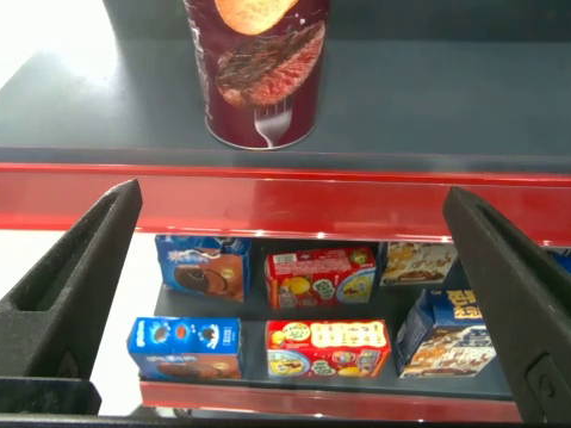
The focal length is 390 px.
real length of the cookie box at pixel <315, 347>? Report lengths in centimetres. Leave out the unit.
13.3
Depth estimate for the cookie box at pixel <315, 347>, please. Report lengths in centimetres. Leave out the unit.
42.2
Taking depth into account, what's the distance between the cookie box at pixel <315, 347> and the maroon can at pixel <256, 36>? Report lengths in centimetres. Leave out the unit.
34.8
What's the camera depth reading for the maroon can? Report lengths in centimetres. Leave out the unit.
15.3
